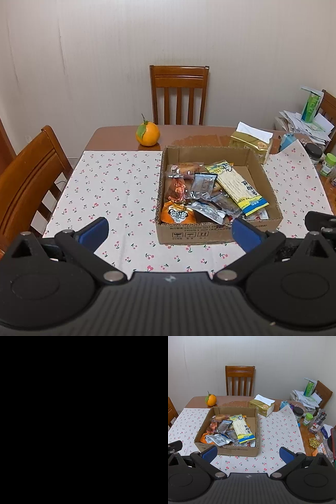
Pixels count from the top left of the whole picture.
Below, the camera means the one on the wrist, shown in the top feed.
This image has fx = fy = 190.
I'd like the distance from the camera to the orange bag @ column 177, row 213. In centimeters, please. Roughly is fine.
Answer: Approx. 40 centimeters
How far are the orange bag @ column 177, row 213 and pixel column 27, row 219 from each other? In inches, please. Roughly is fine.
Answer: Approx. 16 inches
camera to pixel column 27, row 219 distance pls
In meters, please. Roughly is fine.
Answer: Approx. 0.42 meters
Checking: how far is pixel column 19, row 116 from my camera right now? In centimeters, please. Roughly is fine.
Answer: Approx. 140 centimeters
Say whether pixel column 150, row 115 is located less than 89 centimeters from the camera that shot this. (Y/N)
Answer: N
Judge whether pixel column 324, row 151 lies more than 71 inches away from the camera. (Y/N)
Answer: N
